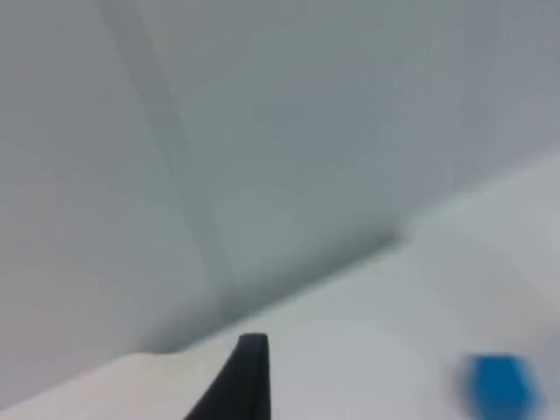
Is pixel <91, 122> further away from the camera than pixel <255, 129>? Answer yes or no.
Answer:
No
Estimate the distance from the camera to pixel <99, 329>.
Answer:
59.6cm
Which one is farther, camera-wise: pixel <87, 21> or pixel <87, 235>?
Answer:
Pixel <87, 235>
